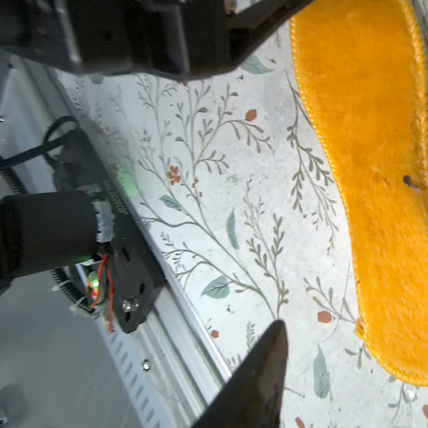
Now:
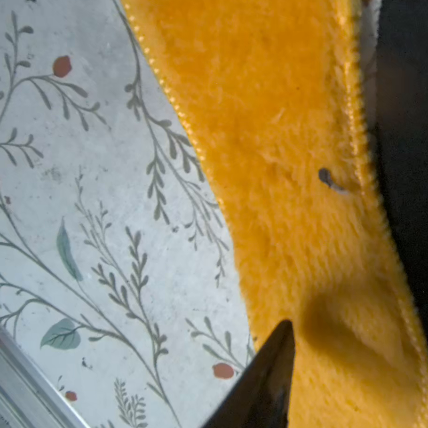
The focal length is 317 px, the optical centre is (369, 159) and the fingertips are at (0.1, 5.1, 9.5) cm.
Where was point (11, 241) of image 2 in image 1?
[196, 221]
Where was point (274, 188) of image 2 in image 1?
[377, 187]
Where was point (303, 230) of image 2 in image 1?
[391, 213]
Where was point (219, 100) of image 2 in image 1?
[348, 137]
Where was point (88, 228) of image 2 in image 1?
[249, 214]
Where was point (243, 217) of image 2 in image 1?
[357, 204]
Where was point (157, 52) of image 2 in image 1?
[314, 110]
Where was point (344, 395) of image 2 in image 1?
[411, 327]
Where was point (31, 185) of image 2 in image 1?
[217, 185]
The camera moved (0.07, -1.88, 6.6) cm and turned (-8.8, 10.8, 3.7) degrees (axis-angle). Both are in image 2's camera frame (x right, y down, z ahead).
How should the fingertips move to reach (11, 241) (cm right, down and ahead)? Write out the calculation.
In image 1: (196, 221)
Lens distortion: small
Without the rotation = (196, 221) rotated by (8.8, -10.8, -3.7) degrees = (117, 191)
Parallax in x = 117 - 11 = 106 px
Pixels from centre = 117 - 369 = -252 px
Depth = (focal length · move right - pixels from centre · move ahead) / parallax = (317 · 0.07 - (-252) · 6.6) / 106 = (22.19 - (-1663.2)) / 106 = 1685.39 / 106 = 15.9 cm
Right of the camera ≈ -18.0 cm
Down from the camera ≈ 3.9 cm
From the fingertips = (right, down, depth) - fingertips = (-18.0, 3.9, 15.9) - (0.1, 5.1, 9.5) = (-18.1, -1.2, 6.4) cm
Would closing now pinch that exact spot? no
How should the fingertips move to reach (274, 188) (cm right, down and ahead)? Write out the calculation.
In image 1: (377, 187)
Lens distortion: small
Without the rotation = (377, 187) rotated by (8.8, -10.8, -3.7) degrees = (317, 140)
Parallax in y = 140 - 188 = -48 px
Pixels from centre = 140 - 159 = -19 px
Depth = (focal length · move down - pixels from centre · move ahead) / parallax = (317 · (-1.88) - (-19) · 6.6) / (-48) = (-595.96 - (-125.4)) / (-48) = -470.56 / (-48) = 9.8 cm
Right of the camera = (x - centre x) · depth / focal length = (274 - 369) · 9.8 / 317 = -2.9 cm
Down from the camera = (y - centre y) · depth / focal length = (188 - 159) · 9.8 / 317 = 0.9 cm
From the fingertips = (right, down, depth) - fingertips = (-2.9, 0.9, 9.8) - (0.1, 5.1, 9.5) = (-3.0, -4.2, 0.3) cm
Would closing now pinch that exact spot? no
